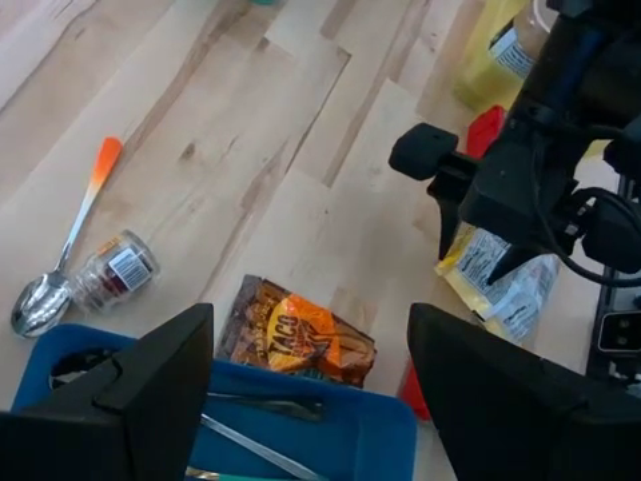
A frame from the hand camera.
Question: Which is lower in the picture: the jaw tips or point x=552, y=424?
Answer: point x=552, y=424

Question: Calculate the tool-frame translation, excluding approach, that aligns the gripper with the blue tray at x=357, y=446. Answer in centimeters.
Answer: right: 5.4 centimeters / down: 21.6 centimeters

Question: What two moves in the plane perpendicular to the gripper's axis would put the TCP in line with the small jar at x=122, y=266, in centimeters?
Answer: left: 11.7 centimeters / down: 6.0 centimeters

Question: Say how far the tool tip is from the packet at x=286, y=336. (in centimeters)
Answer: 24.0 centimeters

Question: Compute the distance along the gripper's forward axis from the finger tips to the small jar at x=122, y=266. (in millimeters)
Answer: 178 millimeters

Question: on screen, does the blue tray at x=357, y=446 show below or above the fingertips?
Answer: below

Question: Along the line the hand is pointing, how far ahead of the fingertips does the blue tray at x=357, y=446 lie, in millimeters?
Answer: 174 millimeters

